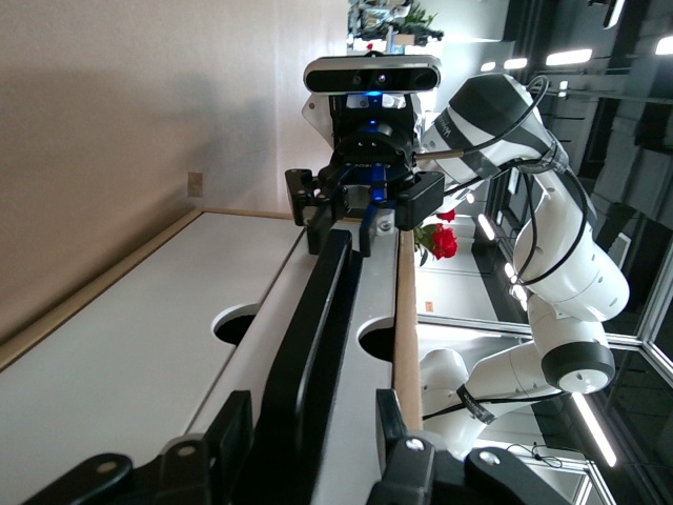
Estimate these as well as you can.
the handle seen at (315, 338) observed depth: 0.172 meters
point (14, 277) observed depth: 0.206 meters
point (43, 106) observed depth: 0.213 meters
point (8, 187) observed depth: 0.198 meters
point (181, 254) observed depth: 0.305 meters
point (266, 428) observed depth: 0.147 meters
